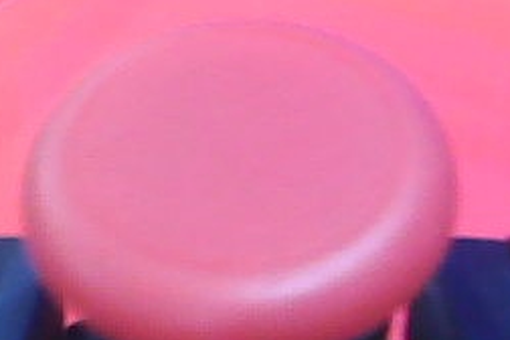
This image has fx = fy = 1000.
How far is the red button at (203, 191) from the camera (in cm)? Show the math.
Physical span ~ 3.7 cm
Edge pixels: (27, 191), (454, 191)
Apparent span = 454 - 27 = 427 px
Distance from the camera = focal length * physical span / apparent span = 1000 * 3.7 / 427 = 8.7 cm
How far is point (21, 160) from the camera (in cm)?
19.5
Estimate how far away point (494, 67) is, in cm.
21.6
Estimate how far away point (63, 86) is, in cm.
21.2
